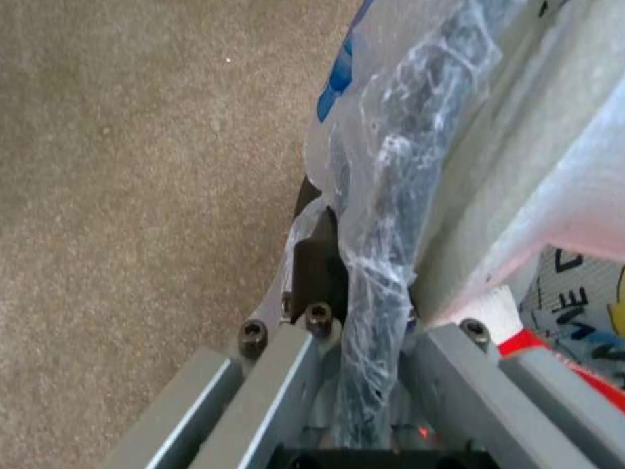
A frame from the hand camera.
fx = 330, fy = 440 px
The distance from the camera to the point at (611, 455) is 2.5 inches.
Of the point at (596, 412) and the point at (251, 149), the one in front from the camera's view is the point at (596, 412).
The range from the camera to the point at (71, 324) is 11.6 inches.
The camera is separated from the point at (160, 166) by 13.9 inches.
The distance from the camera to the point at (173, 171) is 13.9 inches.
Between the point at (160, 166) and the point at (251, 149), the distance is 3.8 inches.
